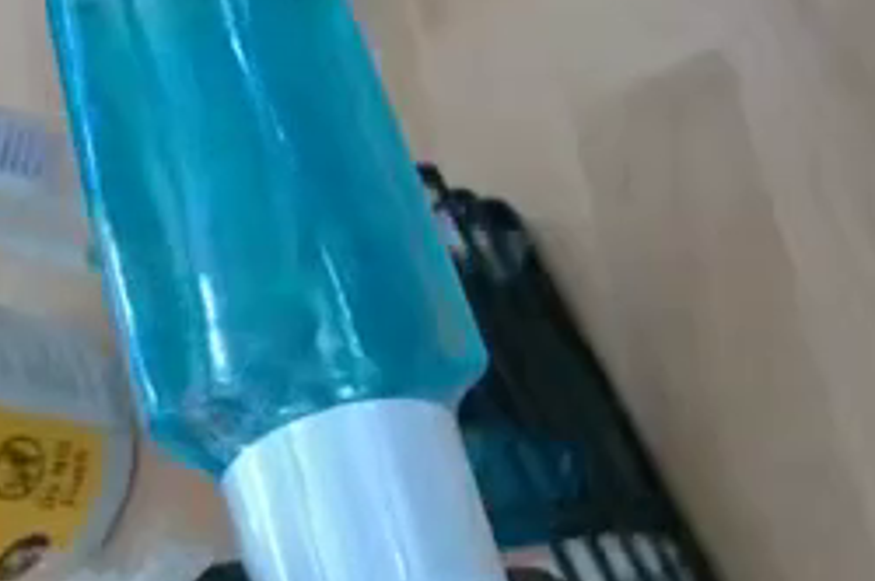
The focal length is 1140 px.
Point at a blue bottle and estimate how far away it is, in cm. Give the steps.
Position in the image: (281, 274)
Edge pixels: (128, 338), (437, 235)
Size in pixels = sqrt((437 - 128)**2 + (338 - 235)**2) = 326 px
Real size ~ 3.2 cm
Distance = focal length * real size / size in pixels = 1140 * 3.2 / 326 = 11.2 cm
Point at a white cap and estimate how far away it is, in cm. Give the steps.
Position in the image: (351, 491)
Edge pixels: (252, 578), (480, 511)
Size in pixels = sqrt((480 - 252)**2 + (578 - 511)**2) = 238 px
Real size ~ 2.1 cm
Distance = focal length * real size / size in pixels = 1140 * 2.1 / 238 = 10.1 cm
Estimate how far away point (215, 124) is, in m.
0.111
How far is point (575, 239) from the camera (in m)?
0.341
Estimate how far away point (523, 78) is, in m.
0.359
